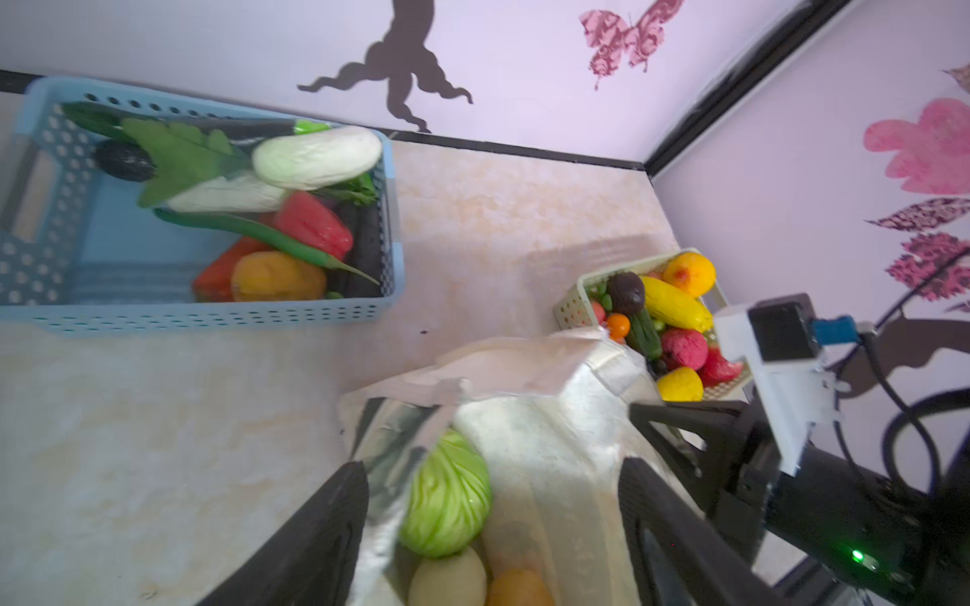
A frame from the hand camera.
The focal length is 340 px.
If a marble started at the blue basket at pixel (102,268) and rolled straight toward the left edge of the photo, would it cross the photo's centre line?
no

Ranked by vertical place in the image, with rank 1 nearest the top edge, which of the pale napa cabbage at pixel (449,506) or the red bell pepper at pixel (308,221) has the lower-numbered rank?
the red bell pepper

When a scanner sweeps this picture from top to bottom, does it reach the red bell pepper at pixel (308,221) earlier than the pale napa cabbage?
yes

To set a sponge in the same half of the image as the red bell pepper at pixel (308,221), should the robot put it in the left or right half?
left

